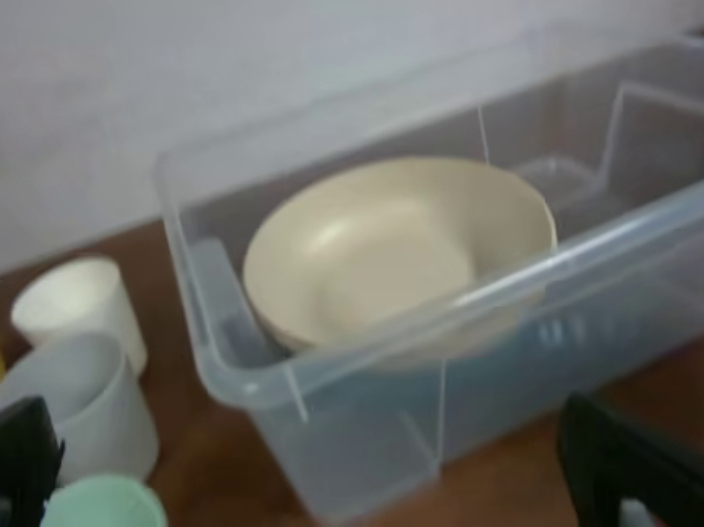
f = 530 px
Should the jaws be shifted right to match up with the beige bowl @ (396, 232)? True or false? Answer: True.
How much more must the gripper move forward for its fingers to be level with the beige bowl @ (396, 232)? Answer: Close to 0.319 meters.
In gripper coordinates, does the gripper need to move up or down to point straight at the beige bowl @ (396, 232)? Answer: It's down.
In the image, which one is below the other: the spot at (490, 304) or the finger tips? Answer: In the image, the finger tips are below the spot at (490, 304).
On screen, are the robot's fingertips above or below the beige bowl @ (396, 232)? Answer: In the photo, the robot's fingertips are below the beige bowl @ (396, 232).
